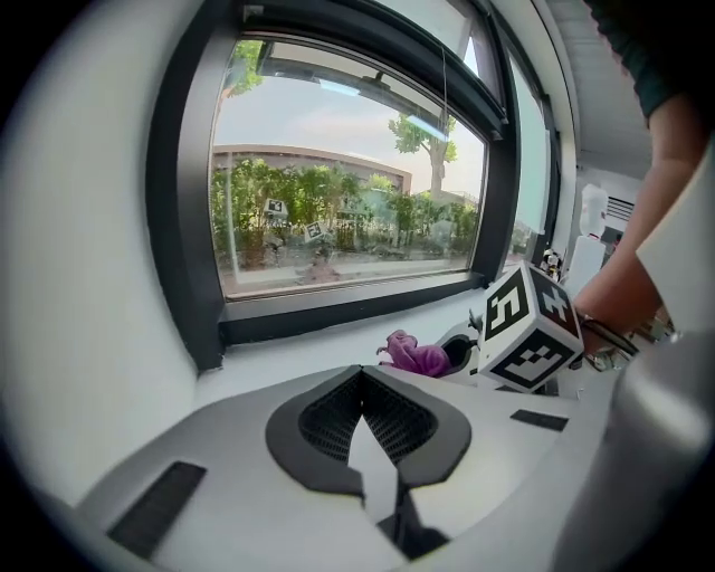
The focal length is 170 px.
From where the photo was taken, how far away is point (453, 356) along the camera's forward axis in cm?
21.3

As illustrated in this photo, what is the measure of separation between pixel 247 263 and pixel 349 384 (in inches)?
12.86

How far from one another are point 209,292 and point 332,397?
0.825 feet

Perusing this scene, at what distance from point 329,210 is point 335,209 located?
0.016 meters

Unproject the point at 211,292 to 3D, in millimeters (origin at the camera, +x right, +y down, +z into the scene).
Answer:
(-228, 15, 212)

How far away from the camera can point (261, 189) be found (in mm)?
271

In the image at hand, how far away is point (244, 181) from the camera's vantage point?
24.9 cm

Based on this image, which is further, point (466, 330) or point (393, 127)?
point (393, 127)

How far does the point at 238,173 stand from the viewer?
0.779 ft

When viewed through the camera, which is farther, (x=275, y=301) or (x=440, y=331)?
(x=440, y=331)

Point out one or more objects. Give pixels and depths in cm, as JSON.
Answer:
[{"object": "cloth", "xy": [416, 356], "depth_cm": 20.4}, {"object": "frame bar", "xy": [348, 314], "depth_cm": 35.5}]

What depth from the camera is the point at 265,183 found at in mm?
270

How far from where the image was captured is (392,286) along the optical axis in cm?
45.9

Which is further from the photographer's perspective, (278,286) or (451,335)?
(278,286)

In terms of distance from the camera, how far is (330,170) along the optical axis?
1.036 feet

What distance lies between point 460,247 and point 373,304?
19.01 inches

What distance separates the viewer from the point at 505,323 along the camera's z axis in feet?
0.327

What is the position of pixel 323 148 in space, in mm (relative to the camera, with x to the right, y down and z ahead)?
(-74, -278, 289)
